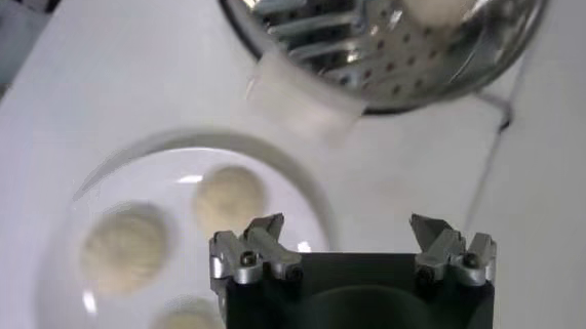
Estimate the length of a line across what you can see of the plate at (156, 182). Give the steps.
True span ≈ 18.6 cm
Edge pixels: (174, 150), (183, 308)
Span in the image = √((183 - 174)² + (308 - 150)²) = 158 px
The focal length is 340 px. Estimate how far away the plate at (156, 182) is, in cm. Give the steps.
Depth = focal length × true span / span in the image = 340 × 18.6 / 158 = 40.0 cm
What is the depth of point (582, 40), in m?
0.559
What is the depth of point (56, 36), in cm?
37.0
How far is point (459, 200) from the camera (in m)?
0.491
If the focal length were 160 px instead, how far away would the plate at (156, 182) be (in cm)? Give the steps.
Depth = focal length × true span / span in the image = 160 × 18.6 / 158 = 18.8 cm
